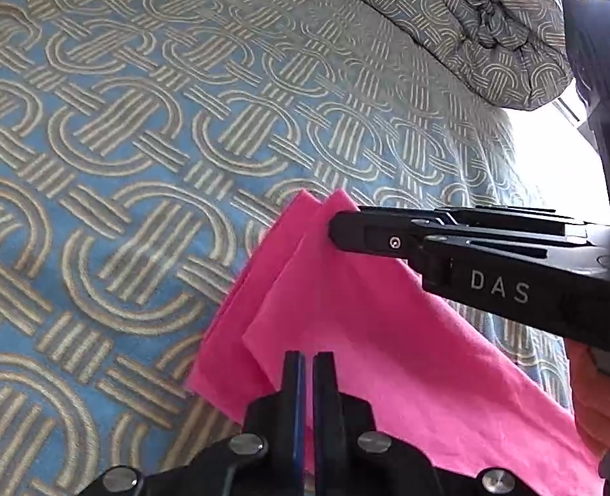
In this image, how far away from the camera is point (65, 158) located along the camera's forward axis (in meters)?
0.173

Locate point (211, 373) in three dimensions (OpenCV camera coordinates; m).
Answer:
(-0.036, 0.048, 0.148)

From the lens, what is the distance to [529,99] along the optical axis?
1.918ft

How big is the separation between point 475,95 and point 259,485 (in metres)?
0.680

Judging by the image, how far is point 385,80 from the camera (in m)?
0.416

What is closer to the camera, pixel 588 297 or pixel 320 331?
pixel 588 297

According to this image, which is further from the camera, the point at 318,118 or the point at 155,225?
the point at 318,118

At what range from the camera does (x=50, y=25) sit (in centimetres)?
21.5

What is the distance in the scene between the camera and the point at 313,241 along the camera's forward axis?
0.171m

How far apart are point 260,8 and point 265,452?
42.0 centimetres

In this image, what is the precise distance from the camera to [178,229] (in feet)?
0.611

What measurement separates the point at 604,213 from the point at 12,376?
1.008 m

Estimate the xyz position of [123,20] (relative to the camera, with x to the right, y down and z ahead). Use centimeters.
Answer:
(-14.1, -17.9, 25.8)

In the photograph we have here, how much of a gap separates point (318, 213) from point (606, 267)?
0.390ft

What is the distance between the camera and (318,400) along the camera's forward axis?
0.096m

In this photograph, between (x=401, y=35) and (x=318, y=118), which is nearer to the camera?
(x=318, y=118)

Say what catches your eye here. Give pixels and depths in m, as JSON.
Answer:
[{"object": "bed", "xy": [18, 165], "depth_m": 0.156}]

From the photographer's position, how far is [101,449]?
0.115 meters
